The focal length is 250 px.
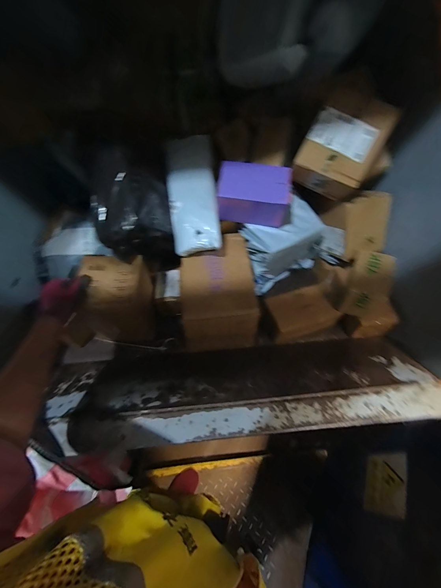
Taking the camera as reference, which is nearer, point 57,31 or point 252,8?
point 252,8

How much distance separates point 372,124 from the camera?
1.785 feet

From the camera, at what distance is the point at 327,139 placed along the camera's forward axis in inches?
21.71

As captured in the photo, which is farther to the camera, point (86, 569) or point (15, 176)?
point (15, 176)

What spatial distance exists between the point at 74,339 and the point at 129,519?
19.02 inches

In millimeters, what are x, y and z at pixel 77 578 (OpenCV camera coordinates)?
(-115, 229, 200)

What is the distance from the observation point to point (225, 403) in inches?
21.08

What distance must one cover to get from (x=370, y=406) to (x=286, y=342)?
0.777 feet

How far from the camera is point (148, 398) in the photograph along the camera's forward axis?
0.558m

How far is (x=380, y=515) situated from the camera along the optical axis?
64.4 centimetres

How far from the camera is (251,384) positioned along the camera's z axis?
573 mm

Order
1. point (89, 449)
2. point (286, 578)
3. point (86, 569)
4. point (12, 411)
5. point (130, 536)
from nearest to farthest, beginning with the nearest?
point (86, 569)
point (130, 536)
point (12, 411)
point (89, 449)
point (286, 578)

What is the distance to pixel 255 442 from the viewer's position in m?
1.165

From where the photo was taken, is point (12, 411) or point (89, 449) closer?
point (12, 411)

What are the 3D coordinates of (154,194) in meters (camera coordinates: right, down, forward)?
(-0.164, -0.249, 0.622)

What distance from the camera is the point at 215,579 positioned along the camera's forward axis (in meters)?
0.264

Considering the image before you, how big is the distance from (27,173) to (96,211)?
0.217 meters

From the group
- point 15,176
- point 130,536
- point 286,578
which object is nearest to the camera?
point 130,536

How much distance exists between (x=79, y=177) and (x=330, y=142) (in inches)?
26.11

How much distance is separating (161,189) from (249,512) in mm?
1347

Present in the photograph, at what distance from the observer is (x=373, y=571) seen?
594 millimetres

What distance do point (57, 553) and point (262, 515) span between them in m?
1.207

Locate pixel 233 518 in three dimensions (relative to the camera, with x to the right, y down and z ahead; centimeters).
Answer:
(5.6, 94.6, 104.8)
